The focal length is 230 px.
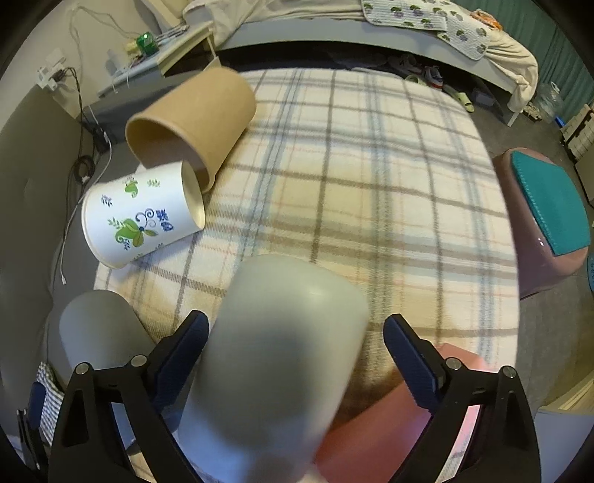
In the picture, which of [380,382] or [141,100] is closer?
[380,382]

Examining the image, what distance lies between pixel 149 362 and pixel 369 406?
128 millimetres

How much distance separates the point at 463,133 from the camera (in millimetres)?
182

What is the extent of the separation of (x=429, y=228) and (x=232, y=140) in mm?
167

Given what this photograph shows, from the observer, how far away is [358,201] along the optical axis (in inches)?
6.43

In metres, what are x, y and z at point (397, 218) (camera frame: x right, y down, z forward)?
(0.074, -0.023, 0.156)

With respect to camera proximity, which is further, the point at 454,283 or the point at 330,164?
the point at 330,164

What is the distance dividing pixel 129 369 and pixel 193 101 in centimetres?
15.6

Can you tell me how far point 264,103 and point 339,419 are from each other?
29.3cm

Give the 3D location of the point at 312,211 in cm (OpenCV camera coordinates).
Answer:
(1.2, -2.8, 16.4)

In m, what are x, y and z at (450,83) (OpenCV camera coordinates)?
(0.955, -1.038, 0.888)

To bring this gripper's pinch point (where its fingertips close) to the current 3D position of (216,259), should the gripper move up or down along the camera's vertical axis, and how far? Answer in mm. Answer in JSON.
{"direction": "up", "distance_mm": 29}

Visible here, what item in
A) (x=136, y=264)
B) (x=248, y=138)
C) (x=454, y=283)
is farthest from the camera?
(x=248, y=138)

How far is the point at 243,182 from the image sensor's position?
0.583ft

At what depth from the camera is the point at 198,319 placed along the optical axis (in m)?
0.095

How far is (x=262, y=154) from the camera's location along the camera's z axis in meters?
0.187

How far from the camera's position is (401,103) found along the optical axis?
200 mm

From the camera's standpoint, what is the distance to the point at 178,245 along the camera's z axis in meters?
0.165

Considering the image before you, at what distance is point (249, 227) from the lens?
0.164 m

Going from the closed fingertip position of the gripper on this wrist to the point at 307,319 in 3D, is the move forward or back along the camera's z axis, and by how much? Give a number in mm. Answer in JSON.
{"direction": "back", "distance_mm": 40}

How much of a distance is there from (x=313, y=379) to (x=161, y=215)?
0.124 metres

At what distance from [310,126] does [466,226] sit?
164 millimetres

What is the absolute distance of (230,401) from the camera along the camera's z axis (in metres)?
0.077

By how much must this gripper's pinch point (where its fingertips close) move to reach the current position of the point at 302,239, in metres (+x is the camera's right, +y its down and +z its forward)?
(0.003, -0.043, 0.028)

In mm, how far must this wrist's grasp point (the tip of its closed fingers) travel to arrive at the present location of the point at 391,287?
64

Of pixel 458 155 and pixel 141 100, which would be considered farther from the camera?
pixel 141 100

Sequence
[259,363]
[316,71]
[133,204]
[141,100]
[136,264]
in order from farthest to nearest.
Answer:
1. [141,100]
2. [316,71]
3. [136,264]
4. [133,204]
5. [259,363]
